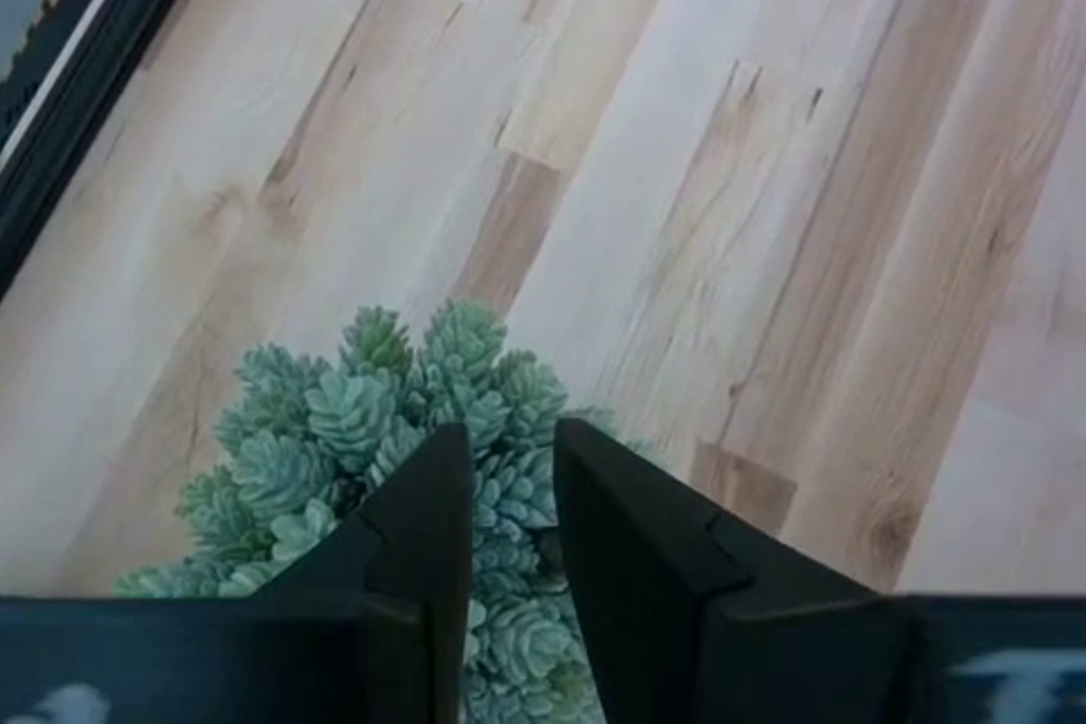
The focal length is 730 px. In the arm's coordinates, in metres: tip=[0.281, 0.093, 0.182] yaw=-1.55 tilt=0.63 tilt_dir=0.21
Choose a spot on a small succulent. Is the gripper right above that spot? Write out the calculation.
Small succulent: pixel (369, 421)
Spot straight below the gripper: (525, 485)
Error right in the image ~ -0.037 m
Error up in the image ~ 0.015 m
Image right, in the arm's axes = (cos(yaw), sin(yaw)) = (cos(-1.55), sin(-1.55)) = (0.021, -1.000)
Image up, in the arm's axes = (-sin(yaw), cos(yaw)) = (1.000, 0.021)
Move = error right * image right + error up * image up = -0.037 * (0.021, -1.000) + 0.015 * (1.000, 0.021) = (0.014, 0.037) m
Goal = tip + move = (0.281, 0.093) + (0.014, 0.037) = (0.295, 0.130) m
Length of the move = sqrt(0.014**2 + 0.037**2) = 0.040 m
Lined up (within 0.02 m)? 0.040 >= 0.02, so no
